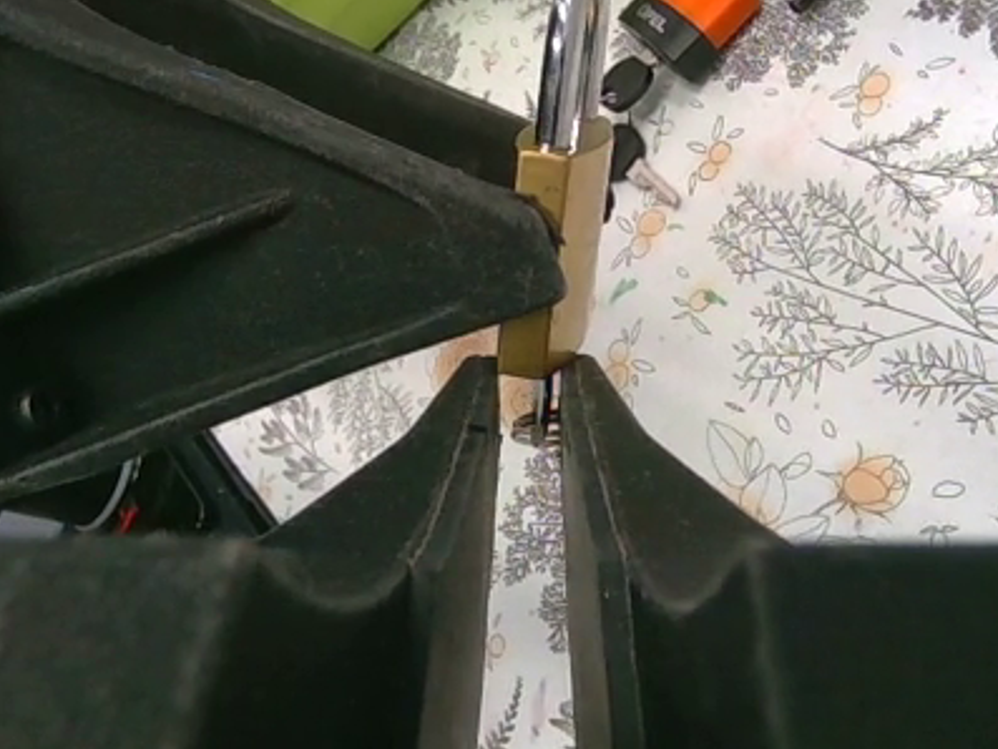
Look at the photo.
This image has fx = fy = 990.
Between the brass padlock at 564,154 and the thin key at 629,167, my fingertips are closest to the brass padlock.
